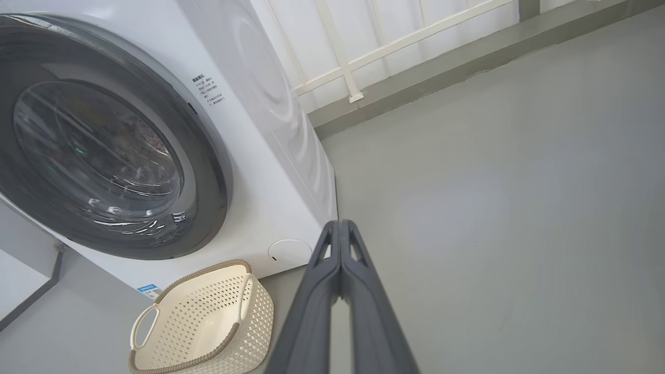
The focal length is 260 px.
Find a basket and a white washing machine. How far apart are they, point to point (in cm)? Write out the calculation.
Basket: pixel (211, 330), depth ≈ 65.6 cm
White washing machine: pixel (116, 113), depth ≈ 44.5 cm
Difference across the image ≈ 51.3 cm
Depth difference = 65.6 - 44.5 = 21.1 cm
Total distance = √(difference across the image² + depth difference²) = √(51.3² + 21.1²) = 55.5 cm
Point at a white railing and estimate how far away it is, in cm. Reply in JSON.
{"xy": [435, 27], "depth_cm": 112.1}
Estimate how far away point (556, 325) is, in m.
0.366
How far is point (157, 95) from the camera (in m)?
0.353
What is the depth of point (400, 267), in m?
0.560
